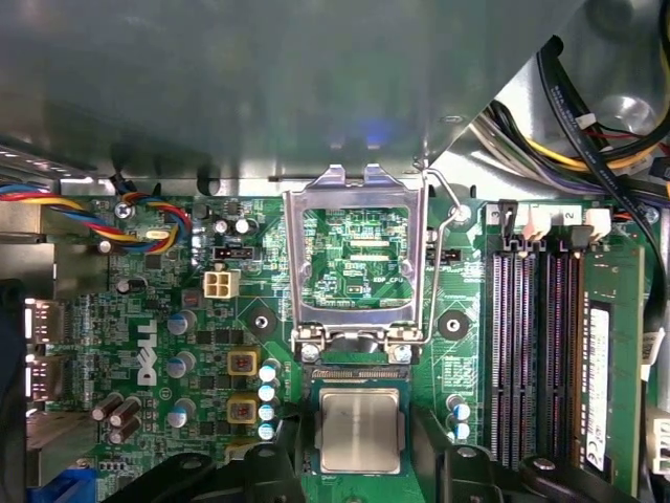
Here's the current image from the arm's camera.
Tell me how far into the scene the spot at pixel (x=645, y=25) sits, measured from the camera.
I'd estimate 166 millimeters.
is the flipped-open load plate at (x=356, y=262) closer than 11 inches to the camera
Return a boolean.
true
